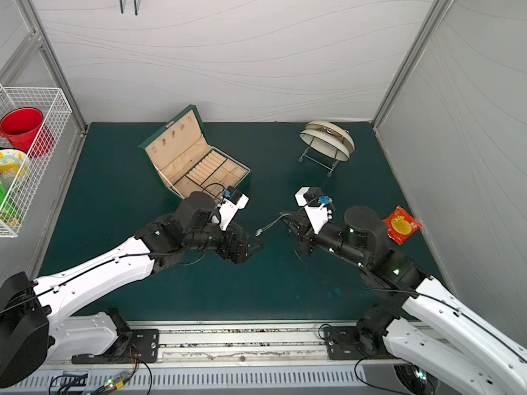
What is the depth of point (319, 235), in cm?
64.0
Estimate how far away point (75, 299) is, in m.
0.447
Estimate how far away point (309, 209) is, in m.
0.627
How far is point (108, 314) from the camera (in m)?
0.660
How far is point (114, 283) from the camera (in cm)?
50.2
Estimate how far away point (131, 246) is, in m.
0.546
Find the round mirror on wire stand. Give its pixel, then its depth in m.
(329, 144), 0.945 m
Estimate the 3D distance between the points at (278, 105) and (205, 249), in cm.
73.8
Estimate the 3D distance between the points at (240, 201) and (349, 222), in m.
0.230
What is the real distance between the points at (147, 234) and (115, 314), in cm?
24.5
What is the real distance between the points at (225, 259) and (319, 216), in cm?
21.4
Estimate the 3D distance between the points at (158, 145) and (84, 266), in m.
0.499
